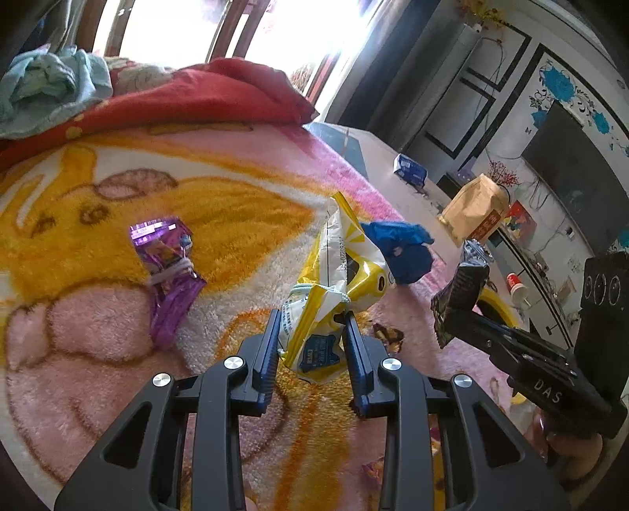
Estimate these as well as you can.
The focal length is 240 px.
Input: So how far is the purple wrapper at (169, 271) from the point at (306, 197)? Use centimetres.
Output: About 17.4 cm.
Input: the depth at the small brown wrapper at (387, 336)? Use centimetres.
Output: About 16.6 cm.
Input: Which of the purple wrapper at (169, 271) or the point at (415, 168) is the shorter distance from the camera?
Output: The purple wrapper at (169, 271).
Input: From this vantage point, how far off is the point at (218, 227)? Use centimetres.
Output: About 18.0 cm.
